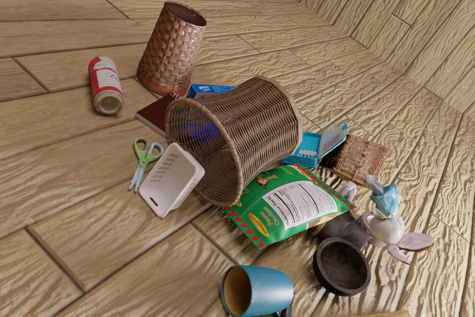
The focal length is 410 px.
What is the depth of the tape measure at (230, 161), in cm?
98.2
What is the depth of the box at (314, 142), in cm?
111.8
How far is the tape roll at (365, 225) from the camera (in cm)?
103.6
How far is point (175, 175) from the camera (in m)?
0.751
